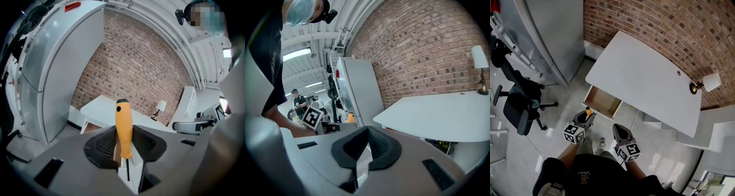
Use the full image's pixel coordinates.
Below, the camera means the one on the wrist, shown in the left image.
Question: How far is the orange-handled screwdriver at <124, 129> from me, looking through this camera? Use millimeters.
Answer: roughly 82 millimeters

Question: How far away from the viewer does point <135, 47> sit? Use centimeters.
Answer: roughly 79.3 centimeters

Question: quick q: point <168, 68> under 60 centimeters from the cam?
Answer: no

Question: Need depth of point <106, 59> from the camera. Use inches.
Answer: roughly 29.6 inches

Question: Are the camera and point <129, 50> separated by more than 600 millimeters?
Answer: yes

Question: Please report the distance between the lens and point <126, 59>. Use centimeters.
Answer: roughly 81.0 centimeters

